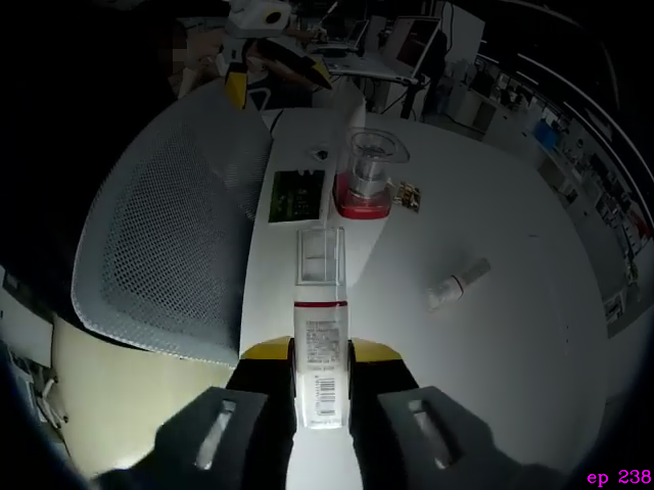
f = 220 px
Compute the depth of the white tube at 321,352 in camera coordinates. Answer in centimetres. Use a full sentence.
Relative to the camera, the white tube at 321,352 sits at a depth of 9.9cm.
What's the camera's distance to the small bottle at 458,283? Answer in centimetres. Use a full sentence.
The camera sees the small bottle at 458,283 at a depth of 21.9cm.
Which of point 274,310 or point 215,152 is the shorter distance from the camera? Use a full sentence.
Of point 274,310 and point 215,152, the lower depth value goes to point 274,310.
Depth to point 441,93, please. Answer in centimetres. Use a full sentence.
Along the camera's viewing axis, point 441,93 is 255.2cm out.
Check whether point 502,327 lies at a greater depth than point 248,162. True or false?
False.
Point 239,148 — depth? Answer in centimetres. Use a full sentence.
The distance between the camera and point 239,148 comes out to 32.7cm.
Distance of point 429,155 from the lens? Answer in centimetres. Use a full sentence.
The camera sees point 429,155 at a depth of 43.3cm.
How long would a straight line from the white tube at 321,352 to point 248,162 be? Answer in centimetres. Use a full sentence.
The real-world distance between the white tube at 321,352 and point 248,162 is approximately 34.3cm.
